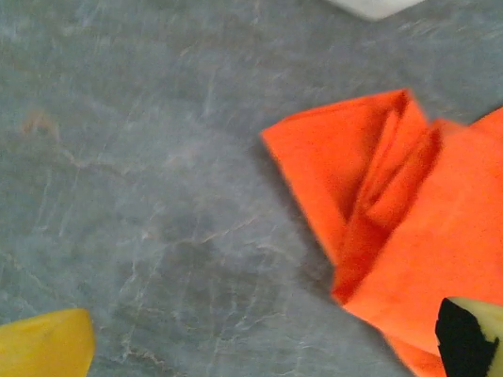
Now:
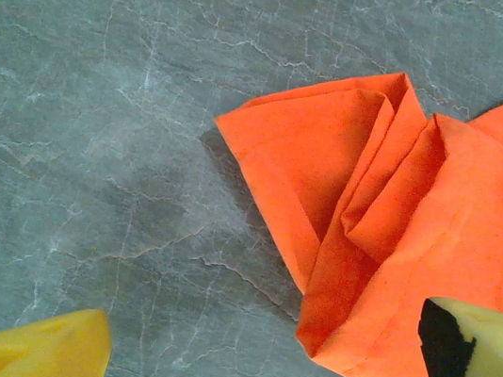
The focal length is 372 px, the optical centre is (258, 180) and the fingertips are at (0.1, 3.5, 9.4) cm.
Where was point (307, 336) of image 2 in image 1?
[340, 293]
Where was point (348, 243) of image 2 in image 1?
[367, 222]
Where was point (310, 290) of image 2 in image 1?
[340, 261]
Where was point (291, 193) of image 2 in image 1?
[321, 186]
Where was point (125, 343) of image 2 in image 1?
[199, 309]
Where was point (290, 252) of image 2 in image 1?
[323, 232]
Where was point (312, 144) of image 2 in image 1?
[335, 148]
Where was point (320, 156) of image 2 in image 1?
[342, 157]
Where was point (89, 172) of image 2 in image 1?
[168, 179]
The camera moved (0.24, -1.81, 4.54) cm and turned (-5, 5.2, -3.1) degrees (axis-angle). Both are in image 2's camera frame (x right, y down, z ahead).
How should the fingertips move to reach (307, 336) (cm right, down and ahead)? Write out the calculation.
Same point in image 1: (340, 293)
Lens distortion: small
With the camera's turn undone = (340, 293) rotated by (5, -5.2, 3.1) degrees = (299, 260)
Disparity in y = 260 - 336 = -76 px
Pixels from centre = 260 - 180 = 80 px
Depth = (focal length × move down - pixels from centre × move ahead) / disparity = (372 × (-1.81) - 80 × 4.54) / (-76) = (-673.32 - 363.2) / (-76) = -1036.52 / (-76) = 13.6 cm
Right of the camera = (x - centre x) × depth / focal length = (307 - 258) × 13.6 / 372 = 1.8 cm
Down from the camera = (y - centre y) × depth / focal length = (336 - 180) × 13.6 / 372 = 5.7 cm
From the fingertips = (right, down, depth) - fingertips = (1.8, 5.7, 13.6) - (0.1, 3.5, 9.4) = (1.7, 2.2, 4.2) cm
If I closed now, would that point be between the fingertips? no
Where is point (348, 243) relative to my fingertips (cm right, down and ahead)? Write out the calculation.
Same point in image 1: (367, 222)
Lens distortion: small
With the camera's turn undone = (367, 222) rotated by (5, -5.2, 3.1) degrees = (329, 194)
Disparity in y = 194 - 243 = -49 px
Pixels from centre = 194 - 180 = 14 px
Depth = (focal length × move down - pixels from centre × move ahead) / disparity = (372 × (-1.81) - 14 × 4.54) / (-49) = (-673.32 - 63.56) / (-49) = -736.88 / (-49) = 15.0 cm
Right of the camera = (x - centre x) × depth / focal length = (348 - 258) × 15.0 / 372 = 3.6 cm
Down from the camera = (y - centre y) × depth / focal length = (243 - 180) × 15.0 / 372 = 2.5 cm
From the fingertips = (right, down, depth) - fingertips = (3.6, 2.5, 15.0) - (0.1, 3.5, 9.4) = (3.5, -1.0, 5.6) cm
If I closed now, would that point be between the fingertips? no
